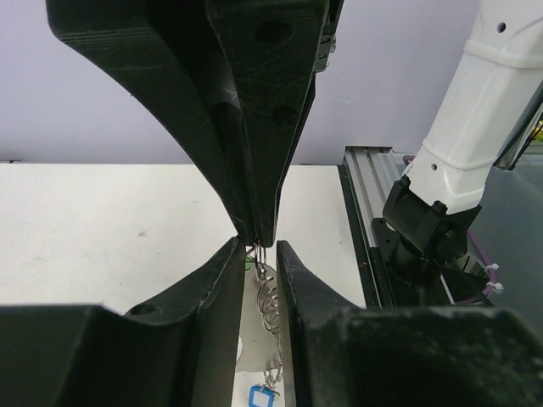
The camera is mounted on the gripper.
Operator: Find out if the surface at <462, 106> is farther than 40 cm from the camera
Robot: no
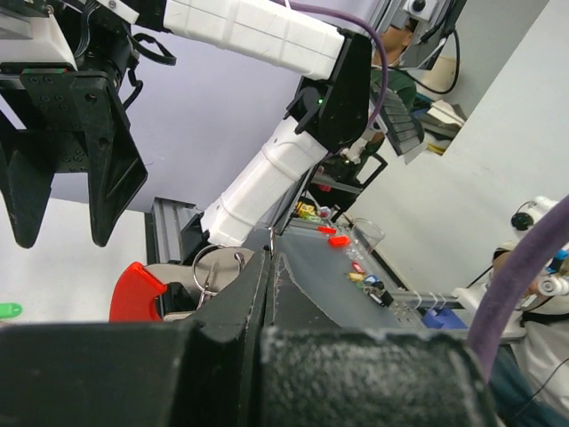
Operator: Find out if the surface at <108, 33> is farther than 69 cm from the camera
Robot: no
